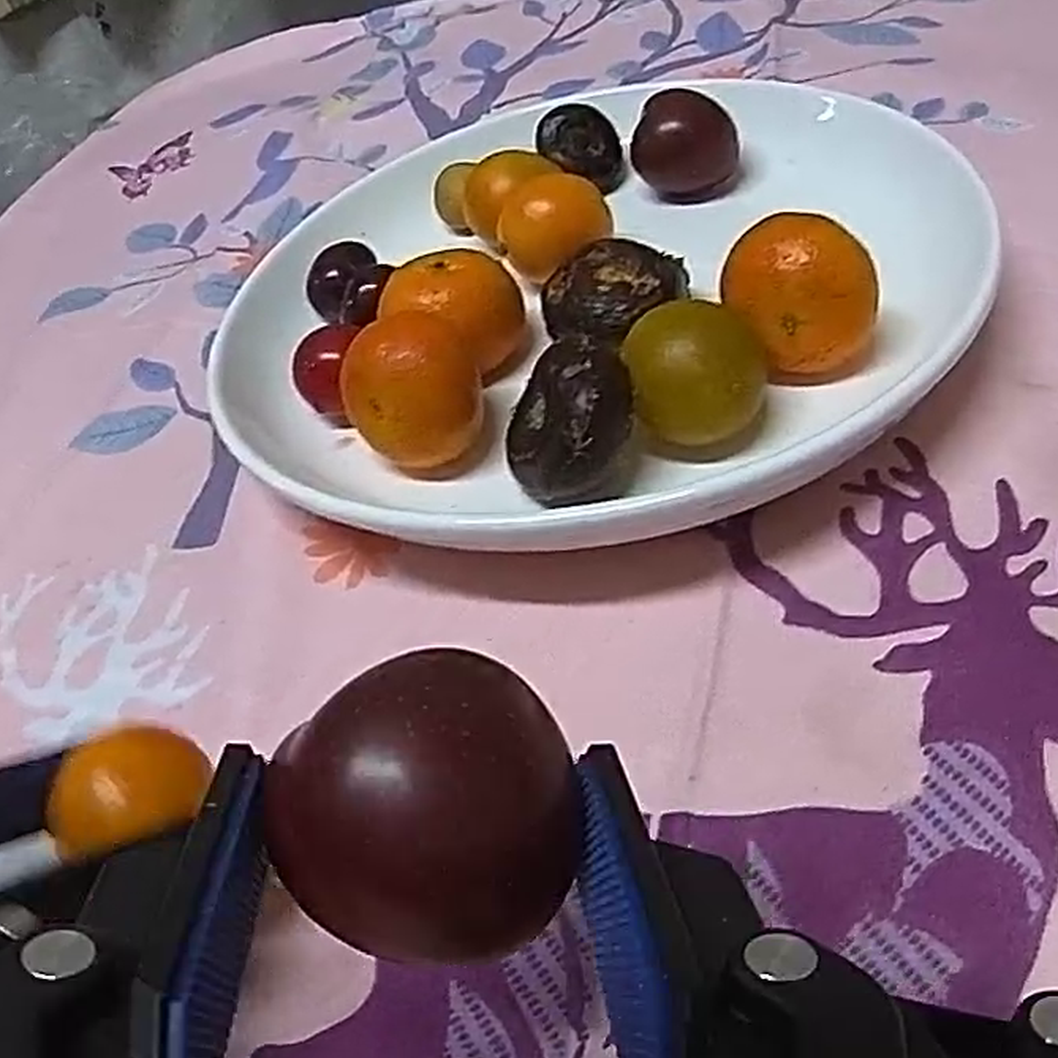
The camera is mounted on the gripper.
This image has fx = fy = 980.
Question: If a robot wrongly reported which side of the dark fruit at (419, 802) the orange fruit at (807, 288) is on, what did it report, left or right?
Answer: Left.

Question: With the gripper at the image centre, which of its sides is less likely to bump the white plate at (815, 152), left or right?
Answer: Left.

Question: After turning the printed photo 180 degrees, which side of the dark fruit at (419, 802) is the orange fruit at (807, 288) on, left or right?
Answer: Left.

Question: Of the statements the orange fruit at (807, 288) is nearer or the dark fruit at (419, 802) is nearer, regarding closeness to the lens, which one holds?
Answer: The dark fruit is nearer.

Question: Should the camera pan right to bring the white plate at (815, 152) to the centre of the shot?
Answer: Yes.

